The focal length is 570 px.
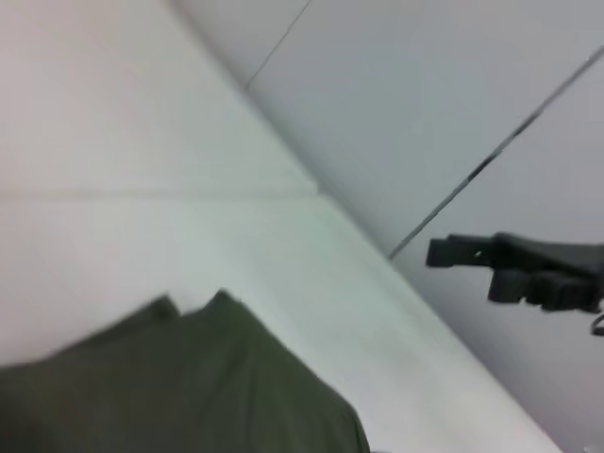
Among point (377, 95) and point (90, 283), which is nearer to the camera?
point (90, 283)

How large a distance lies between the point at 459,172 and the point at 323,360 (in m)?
0.40

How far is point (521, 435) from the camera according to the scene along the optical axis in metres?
0.72

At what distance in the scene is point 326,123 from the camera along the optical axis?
0.91m

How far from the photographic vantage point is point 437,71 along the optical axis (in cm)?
82.4

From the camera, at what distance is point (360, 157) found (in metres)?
0.89

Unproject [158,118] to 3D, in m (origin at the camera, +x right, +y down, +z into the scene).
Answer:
(-0.170, -0.139, 0.715)

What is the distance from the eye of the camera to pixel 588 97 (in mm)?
741

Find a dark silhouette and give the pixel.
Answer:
(444,253)

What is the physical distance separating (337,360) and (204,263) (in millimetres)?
163

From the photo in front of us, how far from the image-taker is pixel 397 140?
2.820 ft

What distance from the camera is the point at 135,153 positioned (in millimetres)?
614

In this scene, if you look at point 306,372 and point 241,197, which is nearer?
point 306,372

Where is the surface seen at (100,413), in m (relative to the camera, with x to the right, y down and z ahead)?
(-0.098, 0.092, 0.292)

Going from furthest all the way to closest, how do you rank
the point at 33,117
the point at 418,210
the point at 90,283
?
1. the point at 418,210
2. the point at 33,117
3. the point at 90,283

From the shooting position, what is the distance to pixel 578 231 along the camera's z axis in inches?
30.07

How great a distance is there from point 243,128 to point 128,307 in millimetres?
510

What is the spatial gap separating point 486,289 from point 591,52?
0.34 meters
